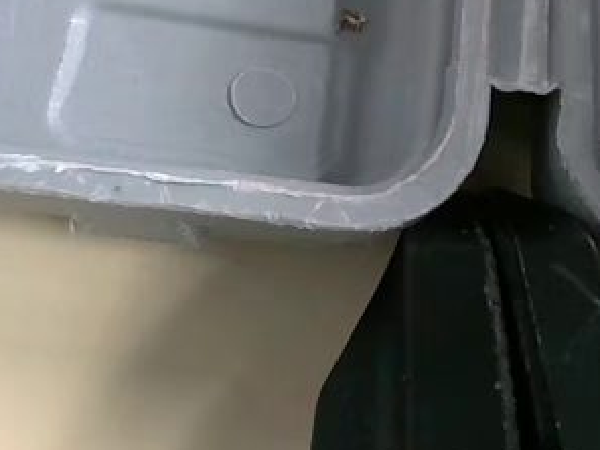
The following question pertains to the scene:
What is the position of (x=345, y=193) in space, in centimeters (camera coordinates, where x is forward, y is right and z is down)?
(7.7, 0.5, -0.3)

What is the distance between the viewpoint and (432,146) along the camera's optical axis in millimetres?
80

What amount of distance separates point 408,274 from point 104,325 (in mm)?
37

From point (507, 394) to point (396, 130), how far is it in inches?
1.53

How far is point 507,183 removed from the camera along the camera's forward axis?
0.094 m

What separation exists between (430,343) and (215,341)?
0.035 meters

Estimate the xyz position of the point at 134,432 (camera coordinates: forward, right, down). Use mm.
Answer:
(92, -18, 22)

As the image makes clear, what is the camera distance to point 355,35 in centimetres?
9.9

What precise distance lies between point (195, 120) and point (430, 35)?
0.030 meters

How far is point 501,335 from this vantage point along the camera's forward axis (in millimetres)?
67

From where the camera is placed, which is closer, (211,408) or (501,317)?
(501,317)

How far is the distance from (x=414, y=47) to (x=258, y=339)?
3.9 centimetres

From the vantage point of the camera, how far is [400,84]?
0.094 m

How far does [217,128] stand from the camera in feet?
0.314

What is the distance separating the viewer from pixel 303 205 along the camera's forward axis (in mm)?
77

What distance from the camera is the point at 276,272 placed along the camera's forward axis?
96mm

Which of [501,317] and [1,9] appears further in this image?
[1,9]

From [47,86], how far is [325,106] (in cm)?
3.3

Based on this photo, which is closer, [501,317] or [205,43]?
[501,317]

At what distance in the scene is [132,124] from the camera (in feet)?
0.315

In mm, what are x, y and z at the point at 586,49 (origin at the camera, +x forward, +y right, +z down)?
(84, 32, -20)
